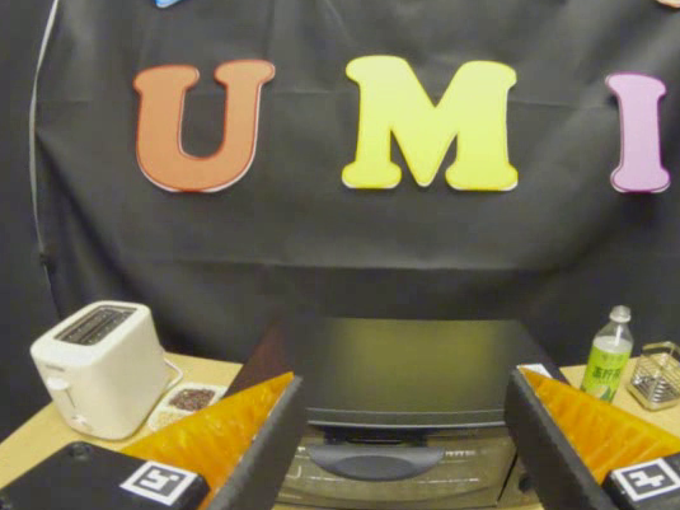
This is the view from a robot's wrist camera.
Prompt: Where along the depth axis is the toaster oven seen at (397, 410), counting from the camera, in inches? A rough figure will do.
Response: about 13 in

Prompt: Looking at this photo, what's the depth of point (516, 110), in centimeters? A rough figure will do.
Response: about 71 cm

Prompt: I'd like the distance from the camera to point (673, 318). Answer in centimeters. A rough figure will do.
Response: about 72 cm

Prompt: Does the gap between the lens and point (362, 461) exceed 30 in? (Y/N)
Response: N

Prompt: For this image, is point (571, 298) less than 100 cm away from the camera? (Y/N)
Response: Y

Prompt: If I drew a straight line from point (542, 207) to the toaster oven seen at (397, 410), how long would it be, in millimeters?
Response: about 586 mm

